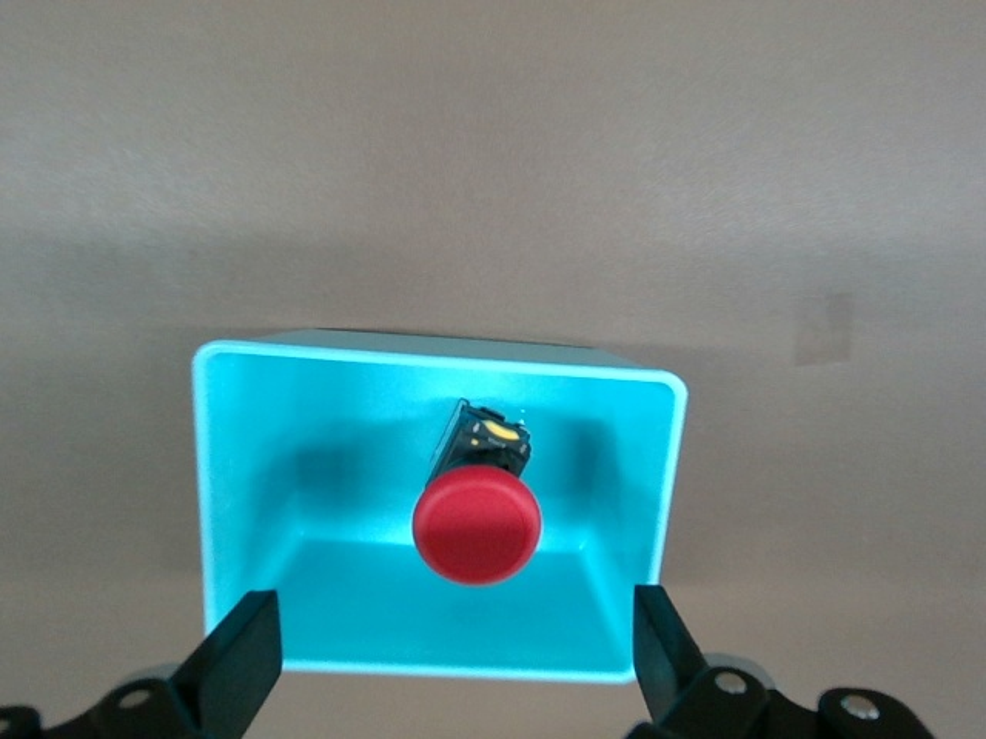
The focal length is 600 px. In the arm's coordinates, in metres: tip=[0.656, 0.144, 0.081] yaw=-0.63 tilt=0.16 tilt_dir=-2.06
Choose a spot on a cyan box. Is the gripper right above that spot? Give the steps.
Cyan box: at (247, 464)
Spot straight below the gripper: (462, 571)
Gap right in the picture ≈ -0.074 m
Gap up in the picture ≈ 0.023 m
Picture right, in the arm's axes = (cos(yaw), sin(yaw)) = (cos(-0.63), sin(-0.63)) = (0.808, -0.589)
Picture up, in the arm's axes = (-sin(yaw), cos(yaw)) = (0.589, 0.808)
Move = gap right × picture right + gap up × picture up = -0.074 × (0.808, -0.589) + 0.023 × (0.589, 0.808) = (-0.046, 0.062) m
New position = tip + move = (0.656, 0.144) + (-0.046, 0.062) = (0.610, 0.206) m
Length of the move = √((-0.046)² + 0.062²) = 0.077 m
Lined up (within 0.02 m)? 0.077 ≥ 0.02, so no
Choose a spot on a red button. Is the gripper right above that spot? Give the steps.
Red button: at (478, 527)
Spot straight below the gripper: (462, 571)
Gap right in the picture ≈ 0.006 m
Gap up in the picture ≈ 0.014 m
Picture right, in the arm's axes = (cos(yaw), sin(yaw)) = (cos(-0.63), sin(-0.63)) = (0.808, -0.589)
Picture up, in the arm's axes = (-sin(yaw), cos(yaw)) = (0.589, 0.808)
Move = gap right × picture right + gap up × picture up = 0.006 × (0.808, -0.589) + 0.014 × (0.589, 0.808) = (0.013, 0.008) m
New position = tip + move = (0.656, 0.144) + (0.013, 0.008) = (0.669, 0.152) m
Length of the move = √(0.013² + 0.008²) = 0.015 m
Lined up (within 0.02 m)? 0.015 < 0.02, so yes
